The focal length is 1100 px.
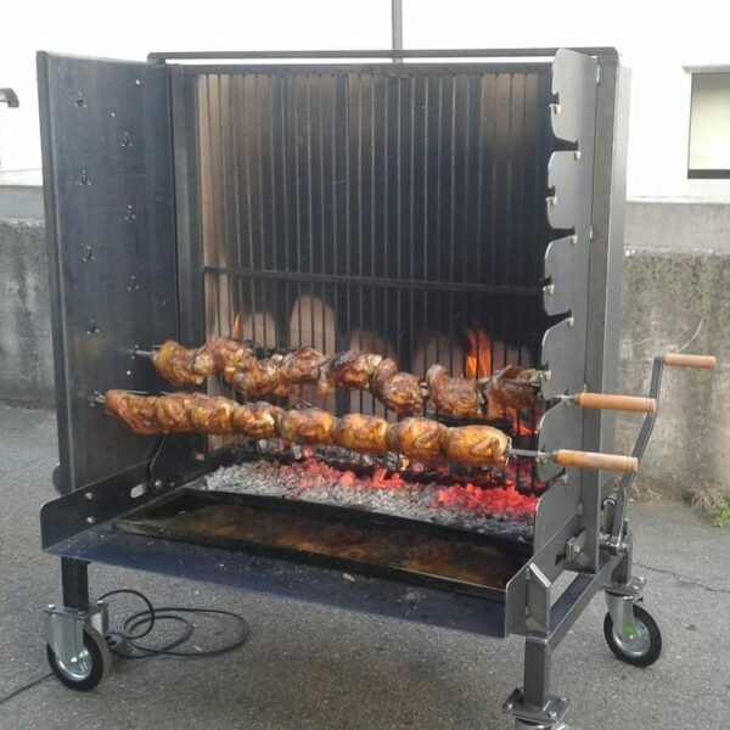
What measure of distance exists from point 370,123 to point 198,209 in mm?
652

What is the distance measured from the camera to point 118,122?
3188mm

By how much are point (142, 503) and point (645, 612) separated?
159 cm

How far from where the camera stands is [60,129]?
9.69ft

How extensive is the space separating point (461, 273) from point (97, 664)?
5.11 feet

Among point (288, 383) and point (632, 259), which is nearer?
point (288, 383)

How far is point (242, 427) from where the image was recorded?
3.18 m

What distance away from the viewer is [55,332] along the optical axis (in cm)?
305

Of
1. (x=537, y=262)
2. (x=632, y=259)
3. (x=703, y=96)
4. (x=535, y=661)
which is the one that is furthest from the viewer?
(x=703, y=96)

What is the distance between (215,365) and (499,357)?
0.86 metres

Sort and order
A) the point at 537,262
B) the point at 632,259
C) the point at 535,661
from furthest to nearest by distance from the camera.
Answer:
the point at 632,259 > the point at 537,262 > the point at 535,661

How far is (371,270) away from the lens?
332 cm

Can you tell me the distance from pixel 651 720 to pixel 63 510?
1.76 meters

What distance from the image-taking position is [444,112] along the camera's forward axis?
310 cm

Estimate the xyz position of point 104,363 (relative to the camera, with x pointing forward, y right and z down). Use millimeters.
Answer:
(3227, -766, -5)

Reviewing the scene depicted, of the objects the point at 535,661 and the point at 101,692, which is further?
the point at 101,692

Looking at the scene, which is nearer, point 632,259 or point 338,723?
point 338,723

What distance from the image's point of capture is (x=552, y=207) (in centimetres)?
245

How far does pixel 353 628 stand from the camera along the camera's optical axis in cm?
360

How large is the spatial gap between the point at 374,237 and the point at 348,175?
7.9 inches

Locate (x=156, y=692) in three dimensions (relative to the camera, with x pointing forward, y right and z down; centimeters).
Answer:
(323, -61, 96)

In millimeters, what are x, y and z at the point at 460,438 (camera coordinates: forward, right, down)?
(2816, 245, 189)

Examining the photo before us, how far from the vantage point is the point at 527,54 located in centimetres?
291
